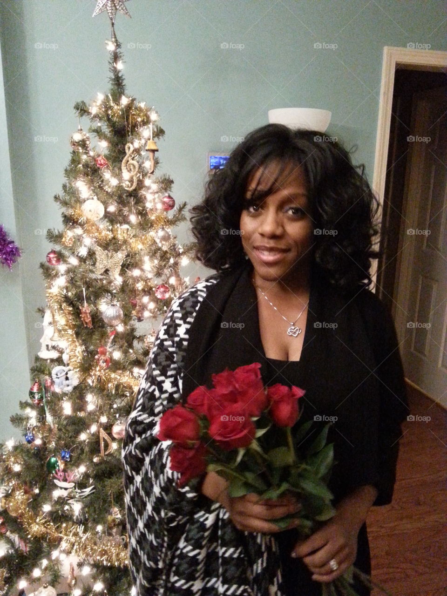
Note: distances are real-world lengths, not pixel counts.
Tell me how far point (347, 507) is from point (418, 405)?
267 cm

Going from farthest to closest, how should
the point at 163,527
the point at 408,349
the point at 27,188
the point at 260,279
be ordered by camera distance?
the point at 408,349 > the point at 27,188 > the point at 260,279 > the point at 163,527

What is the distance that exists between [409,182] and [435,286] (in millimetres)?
888

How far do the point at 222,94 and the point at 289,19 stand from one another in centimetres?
53

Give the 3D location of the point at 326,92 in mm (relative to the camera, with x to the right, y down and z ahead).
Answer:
(595, -1184, 2328)

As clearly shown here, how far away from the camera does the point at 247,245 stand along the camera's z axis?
31.2 inches

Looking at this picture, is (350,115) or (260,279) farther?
(350,115)

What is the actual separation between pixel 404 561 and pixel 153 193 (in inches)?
77.0

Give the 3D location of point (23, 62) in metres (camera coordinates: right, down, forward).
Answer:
(-0.97, -1.14, 1.95)

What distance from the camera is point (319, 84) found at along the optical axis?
7.57 ft

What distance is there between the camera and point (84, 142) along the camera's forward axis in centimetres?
148

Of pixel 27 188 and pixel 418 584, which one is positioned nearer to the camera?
pixel 418 584

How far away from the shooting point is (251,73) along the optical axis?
2211mm

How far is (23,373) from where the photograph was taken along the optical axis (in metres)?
2.20

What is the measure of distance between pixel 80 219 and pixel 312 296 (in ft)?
3.35

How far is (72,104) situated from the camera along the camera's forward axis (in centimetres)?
205

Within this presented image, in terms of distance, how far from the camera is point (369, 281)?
90cm

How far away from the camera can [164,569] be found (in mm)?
726

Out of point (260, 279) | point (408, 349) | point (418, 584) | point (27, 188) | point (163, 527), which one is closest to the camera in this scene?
point (163, 527)

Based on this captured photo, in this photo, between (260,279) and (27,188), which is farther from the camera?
(27,188)

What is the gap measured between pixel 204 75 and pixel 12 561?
2.42 metres

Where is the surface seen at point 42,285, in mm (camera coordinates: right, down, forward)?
(-977, -69, 2174)

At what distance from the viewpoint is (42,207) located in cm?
212
